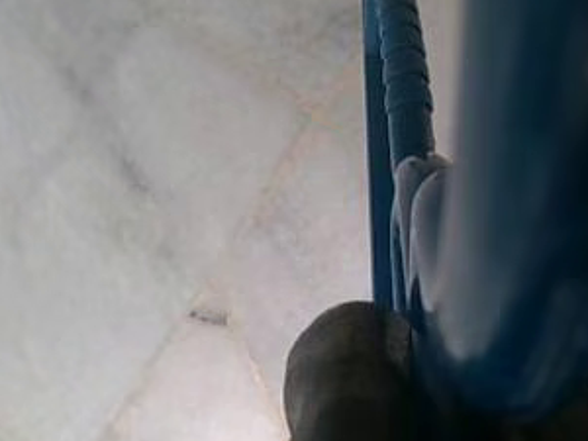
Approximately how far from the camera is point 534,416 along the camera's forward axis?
0.238 ft

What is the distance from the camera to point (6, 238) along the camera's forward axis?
0.684 metres

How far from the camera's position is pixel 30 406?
73.1 cm

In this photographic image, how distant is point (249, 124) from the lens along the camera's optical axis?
62.8 cm

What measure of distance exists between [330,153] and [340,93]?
0.045 meters

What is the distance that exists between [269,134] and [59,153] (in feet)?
0.575

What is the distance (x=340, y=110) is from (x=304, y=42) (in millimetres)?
56

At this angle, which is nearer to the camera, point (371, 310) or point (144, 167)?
point (371, 310)

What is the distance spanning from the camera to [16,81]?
0.675 metres

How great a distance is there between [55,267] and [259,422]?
0.695 feet

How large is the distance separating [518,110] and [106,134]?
605 millimetres

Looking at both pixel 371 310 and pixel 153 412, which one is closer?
pixel 371 310

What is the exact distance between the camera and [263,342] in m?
0.627

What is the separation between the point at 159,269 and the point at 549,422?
59.7 centimetres

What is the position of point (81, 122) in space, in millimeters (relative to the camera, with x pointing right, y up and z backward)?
(-167, 76, -664)

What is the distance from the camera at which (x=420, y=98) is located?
14.1 cm

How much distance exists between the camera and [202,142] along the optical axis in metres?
0.639

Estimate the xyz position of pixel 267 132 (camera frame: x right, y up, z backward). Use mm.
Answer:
(-19, 66, -624)

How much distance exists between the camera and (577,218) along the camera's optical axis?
0.259ft

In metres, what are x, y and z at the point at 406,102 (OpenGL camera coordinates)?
(0.020, 0.020, -0.139)

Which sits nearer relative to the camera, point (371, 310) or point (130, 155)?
point (371, 310)
